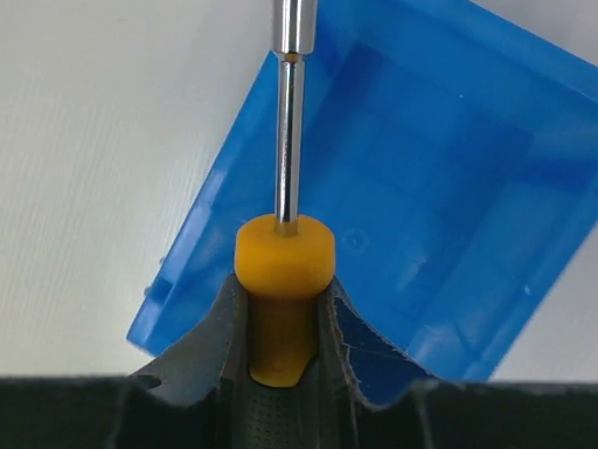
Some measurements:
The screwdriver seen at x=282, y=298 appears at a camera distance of 12.0cm.
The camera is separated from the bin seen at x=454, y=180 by 31.4cm.
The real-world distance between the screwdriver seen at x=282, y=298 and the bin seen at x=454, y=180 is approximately 22.4cm.
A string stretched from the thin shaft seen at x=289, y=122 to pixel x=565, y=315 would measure 28.0cm.
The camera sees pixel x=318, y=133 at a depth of 32.3cm.
